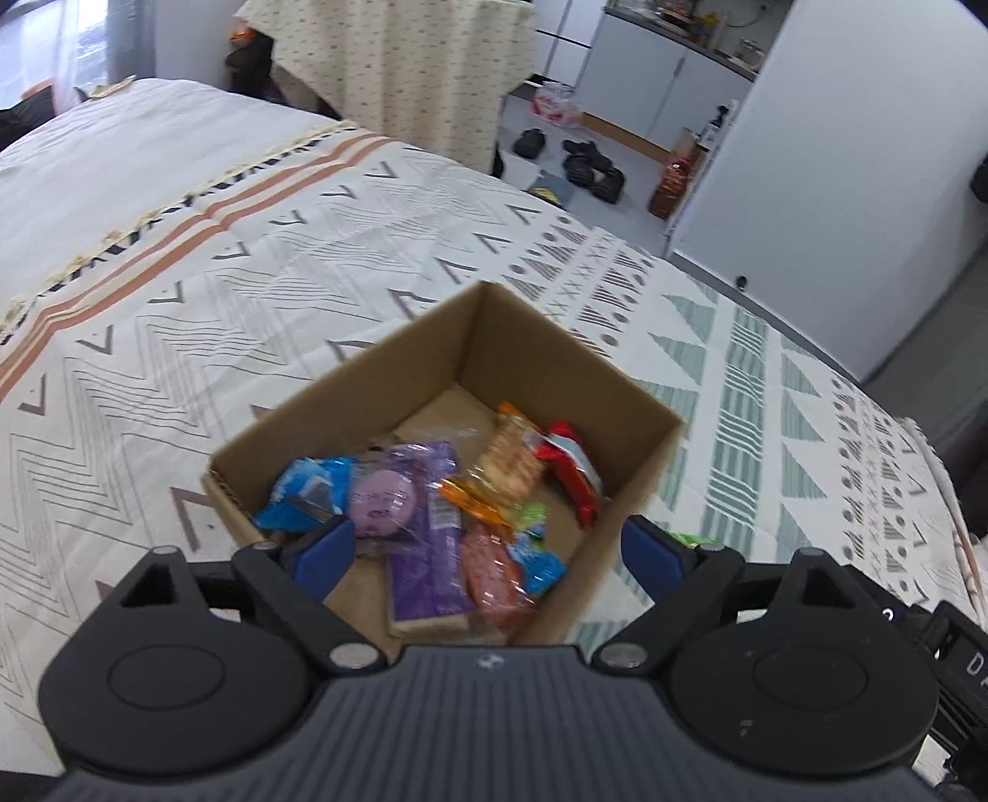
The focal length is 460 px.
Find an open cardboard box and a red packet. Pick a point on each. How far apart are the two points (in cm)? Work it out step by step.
Open cardboard box: pixel (556, 364), depth ≈ 27.8 cm
Red packet: pixel (570, 462), depth ≈ 27.9 cm
Offset in the image plane ≈ 6.0 cm
Depth offset = 27.9 − 27.8 = 0.1 cm
Distance = √(offset in the image plane² + depth offset²) = √(6.0² + 0.1²) = 6.0 cm
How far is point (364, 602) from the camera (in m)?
0.228
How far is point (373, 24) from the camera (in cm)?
51.8
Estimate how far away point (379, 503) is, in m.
0.224
